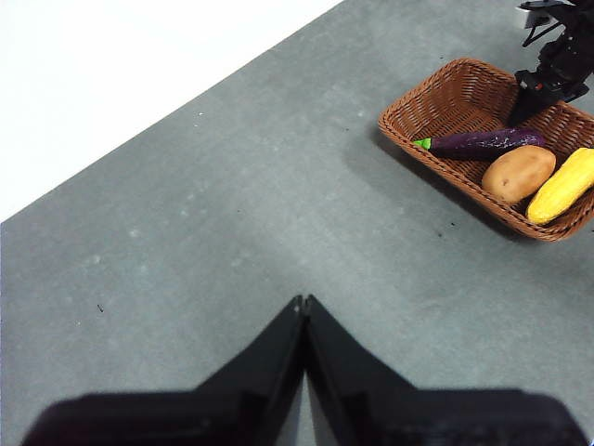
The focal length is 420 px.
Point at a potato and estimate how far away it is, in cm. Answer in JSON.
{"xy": [521, 171], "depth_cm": 51.5}
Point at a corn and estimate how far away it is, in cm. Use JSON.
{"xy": [572, 180], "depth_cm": 49.7}
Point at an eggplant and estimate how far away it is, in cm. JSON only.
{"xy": [481, 146], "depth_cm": 57.1}
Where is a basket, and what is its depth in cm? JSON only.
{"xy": [469, 97], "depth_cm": 66.9}
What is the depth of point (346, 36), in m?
0.846
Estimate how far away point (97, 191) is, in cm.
72.7
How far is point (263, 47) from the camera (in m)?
0.859
